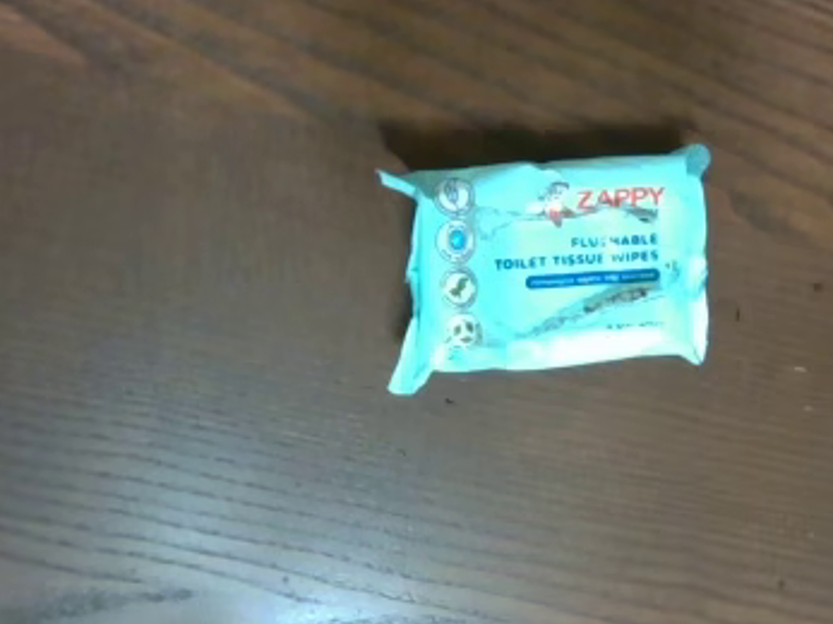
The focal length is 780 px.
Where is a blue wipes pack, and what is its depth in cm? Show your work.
Location: (558, 274)
Endpoints: (409, 283), (703, 257)
Apparent span = sqrt((703 - 409)^2 + (283 - 257)^2) = 295 px
Physical span ≈ 10.8 cm
Distance = focal length * physical span / apparent span = 780 * 10.8 / 295 = 28.6 cm
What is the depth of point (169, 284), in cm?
27.8
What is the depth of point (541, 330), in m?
0.278
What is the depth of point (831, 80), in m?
0.317
